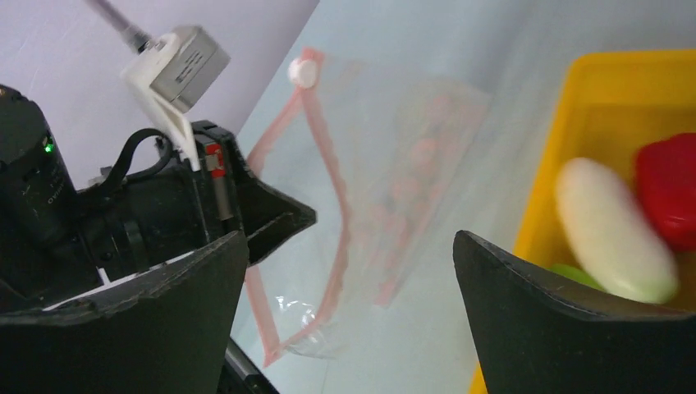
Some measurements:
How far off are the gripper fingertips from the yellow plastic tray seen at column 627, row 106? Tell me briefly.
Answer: My estimate: 35.1cm.
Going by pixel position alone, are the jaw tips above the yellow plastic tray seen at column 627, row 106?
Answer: No.
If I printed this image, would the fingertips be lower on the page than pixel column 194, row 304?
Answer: No.
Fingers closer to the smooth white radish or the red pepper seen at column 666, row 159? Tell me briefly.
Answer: Nearer: the smooth white radish
